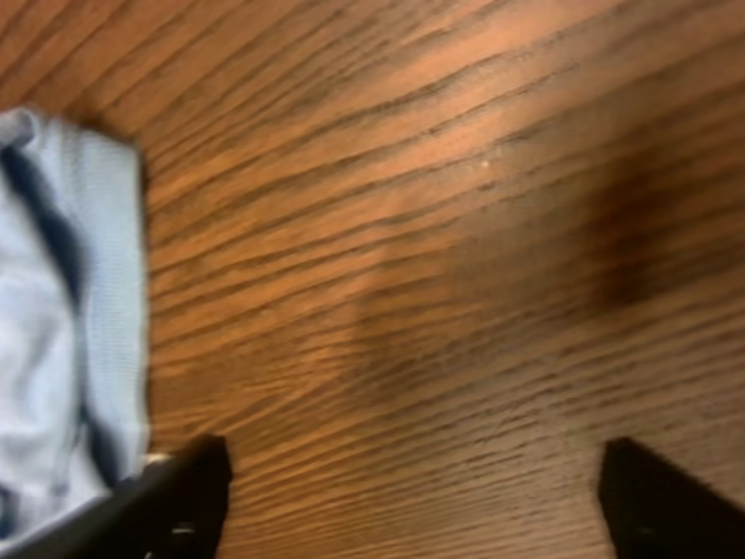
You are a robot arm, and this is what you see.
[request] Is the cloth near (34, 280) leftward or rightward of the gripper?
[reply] left
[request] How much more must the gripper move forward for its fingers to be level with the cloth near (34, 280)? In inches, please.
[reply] 3.1
